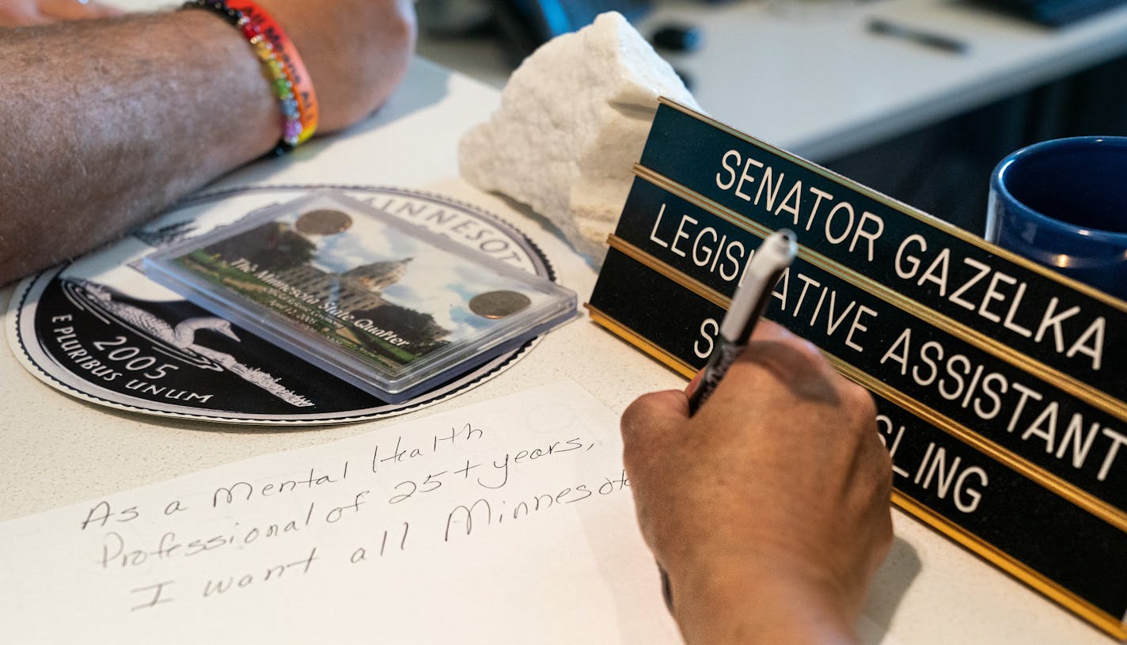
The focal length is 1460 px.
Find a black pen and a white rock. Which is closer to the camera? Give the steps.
Black pen: pixel (739, 327), depth ≈ 45.0 cm
White rock: pixel (574, 129), depth ≈ 62.9 cm
Depths: 45.0 < 62.9
Closer to the camera: black pen
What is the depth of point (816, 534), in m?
0.446
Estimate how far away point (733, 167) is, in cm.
54.1
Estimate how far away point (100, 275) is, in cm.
62.9
